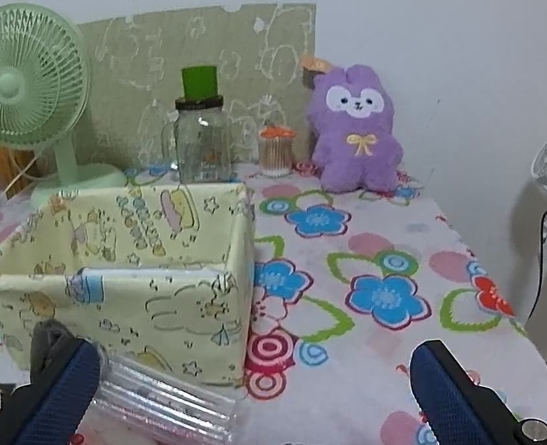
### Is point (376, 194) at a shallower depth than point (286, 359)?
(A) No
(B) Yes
(A) No

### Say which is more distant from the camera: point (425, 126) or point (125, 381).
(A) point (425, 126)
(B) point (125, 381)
(A) point (425, 126)

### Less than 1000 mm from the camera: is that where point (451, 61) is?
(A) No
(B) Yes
(B) Yes

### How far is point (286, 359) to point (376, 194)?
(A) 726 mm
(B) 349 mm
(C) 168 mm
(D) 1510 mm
(B) 349 mm

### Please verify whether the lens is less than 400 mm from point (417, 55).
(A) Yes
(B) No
(B) No

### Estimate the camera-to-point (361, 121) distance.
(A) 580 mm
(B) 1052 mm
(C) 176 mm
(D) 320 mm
(A) 580 mm

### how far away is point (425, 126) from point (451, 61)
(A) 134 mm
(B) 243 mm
(A) 134 mm

